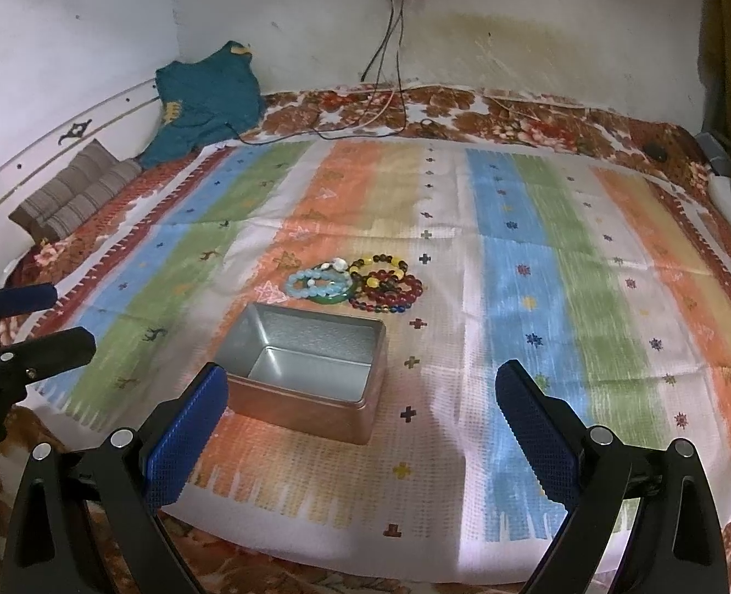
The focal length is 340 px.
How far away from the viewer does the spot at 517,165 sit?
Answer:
67.2 centimetres
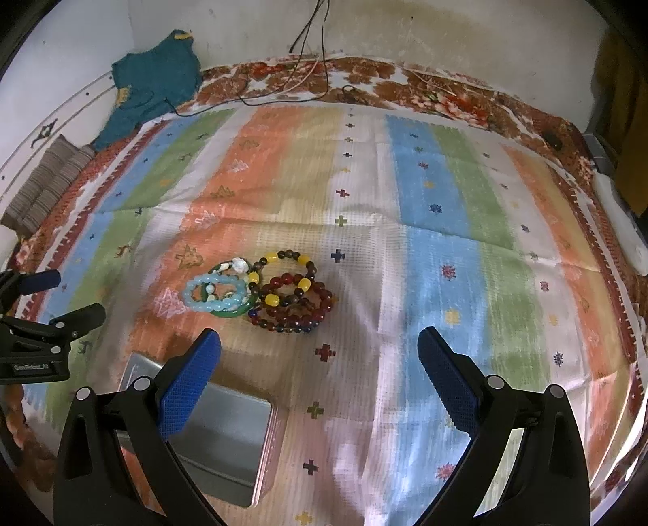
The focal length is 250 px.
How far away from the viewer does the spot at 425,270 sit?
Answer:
28.1 centimetres
